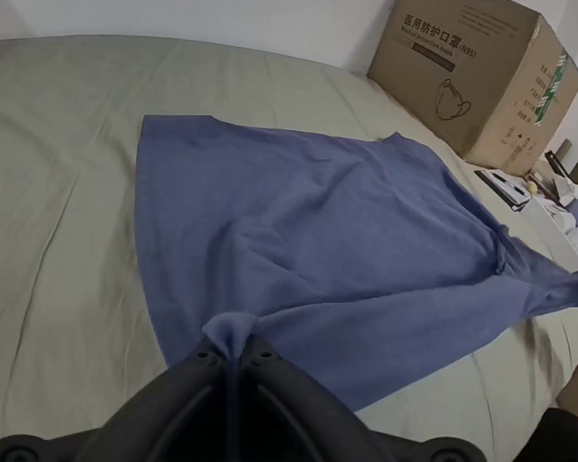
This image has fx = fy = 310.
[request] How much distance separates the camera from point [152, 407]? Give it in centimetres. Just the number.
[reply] 6.2
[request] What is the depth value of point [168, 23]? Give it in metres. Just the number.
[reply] 0.773
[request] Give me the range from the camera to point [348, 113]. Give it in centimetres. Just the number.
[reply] 70.7
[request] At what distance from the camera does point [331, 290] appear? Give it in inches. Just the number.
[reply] 11.2
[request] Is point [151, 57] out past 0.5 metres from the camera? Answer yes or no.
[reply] Yes
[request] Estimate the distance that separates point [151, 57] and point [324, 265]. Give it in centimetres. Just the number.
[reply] 67.2
